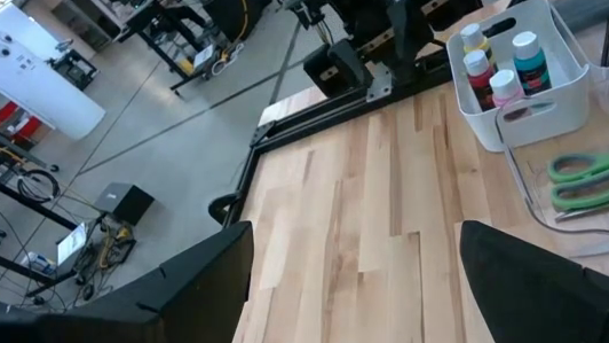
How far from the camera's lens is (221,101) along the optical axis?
12.431 ft

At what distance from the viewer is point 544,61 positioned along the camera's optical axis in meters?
0.43

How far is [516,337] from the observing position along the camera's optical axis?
0.08m

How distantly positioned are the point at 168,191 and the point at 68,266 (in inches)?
37.70

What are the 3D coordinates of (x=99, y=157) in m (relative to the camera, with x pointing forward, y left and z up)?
(4.915, 2.649, 0.179)

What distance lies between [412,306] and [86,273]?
3237mm

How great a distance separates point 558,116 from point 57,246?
4.03 metres

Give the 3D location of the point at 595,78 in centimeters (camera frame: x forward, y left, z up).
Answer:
(37.4, -31.1, 9.9)

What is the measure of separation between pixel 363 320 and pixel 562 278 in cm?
40.4

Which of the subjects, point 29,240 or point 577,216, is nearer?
point 577,216

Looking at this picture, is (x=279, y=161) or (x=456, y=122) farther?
(x=279, y=161)

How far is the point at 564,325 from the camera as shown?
0.07 metres

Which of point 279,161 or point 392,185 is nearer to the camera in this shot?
point 392,185

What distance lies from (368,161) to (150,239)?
8.501 feet

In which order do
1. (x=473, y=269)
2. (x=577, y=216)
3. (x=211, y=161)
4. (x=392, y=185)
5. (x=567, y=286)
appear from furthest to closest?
(x=211, y=161) → (x=392, y=185) → (x=577, y=216) → (x=473, y=269) → (x=567, y=286)

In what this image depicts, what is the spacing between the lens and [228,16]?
15.102 feet

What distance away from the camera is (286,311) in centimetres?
51.6

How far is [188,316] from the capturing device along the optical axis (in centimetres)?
6.8

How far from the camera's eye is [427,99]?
2.029 feet

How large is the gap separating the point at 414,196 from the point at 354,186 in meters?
0.11

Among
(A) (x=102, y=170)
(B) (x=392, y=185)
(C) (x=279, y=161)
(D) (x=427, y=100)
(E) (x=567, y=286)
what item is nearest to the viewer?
(E) (x=567, y=286)

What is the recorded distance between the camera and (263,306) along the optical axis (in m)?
0.55

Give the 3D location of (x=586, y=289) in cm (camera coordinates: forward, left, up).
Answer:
(6.3, -5.0, -2.1)
